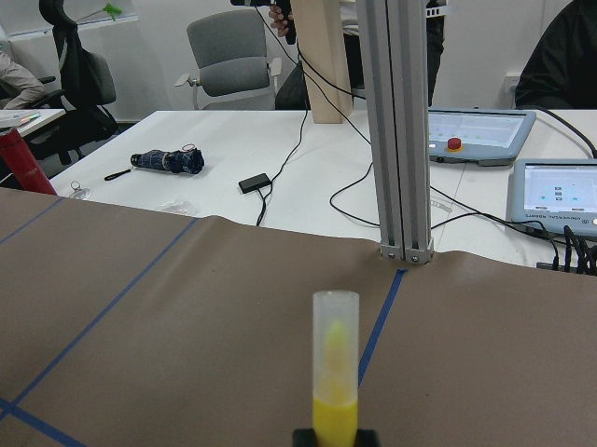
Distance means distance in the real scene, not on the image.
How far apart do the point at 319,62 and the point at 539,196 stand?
667mm

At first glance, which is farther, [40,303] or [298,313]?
[40,303]

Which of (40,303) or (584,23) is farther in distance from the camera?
(584,23)

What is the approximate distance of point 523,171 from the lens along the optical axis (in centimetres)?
83.2

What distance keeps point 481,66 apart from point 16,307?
7.418 ft

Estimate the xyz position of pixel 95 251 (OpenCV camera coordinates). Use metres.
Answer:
(-0.369, 0.055, 0.783)

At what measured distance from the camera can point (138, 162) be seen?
49.89 inches

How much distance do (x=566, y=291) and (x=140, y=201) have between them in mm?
960

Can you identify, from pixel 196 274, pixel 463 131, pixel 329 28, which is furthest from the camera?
pixel 329 28

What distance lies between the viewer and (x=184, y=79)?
2.503 metres

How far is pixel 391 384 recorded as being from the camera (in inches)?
18.11

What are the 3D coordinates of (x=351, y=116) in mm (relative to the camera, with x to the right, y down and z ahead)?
(155, -311, 1270)

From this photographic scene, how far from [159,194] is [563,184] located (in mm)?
915

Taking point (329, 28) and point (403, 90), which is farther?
point (329, 28)

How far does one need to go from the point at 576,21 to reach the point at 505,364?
1.128 meters

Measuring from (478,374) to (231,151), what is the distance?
962 mm

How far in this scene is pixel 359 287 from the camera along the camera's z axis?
580 mm

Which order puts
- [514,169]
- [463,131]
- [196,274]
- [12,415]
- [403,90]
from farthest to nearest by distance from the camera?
[463,131] → [514,169] → [196,274] → [12,415] → [403,90]

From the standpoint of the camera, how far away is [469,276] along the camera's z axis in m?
0.554

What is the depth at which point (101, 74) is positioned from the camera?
2.723 metres

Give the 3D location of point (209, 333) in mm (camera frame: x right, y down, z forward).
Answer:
(-118, 148, 569)

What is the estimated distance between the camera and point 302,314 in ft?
1.850

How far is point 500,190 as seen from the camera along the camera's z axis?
851 mm
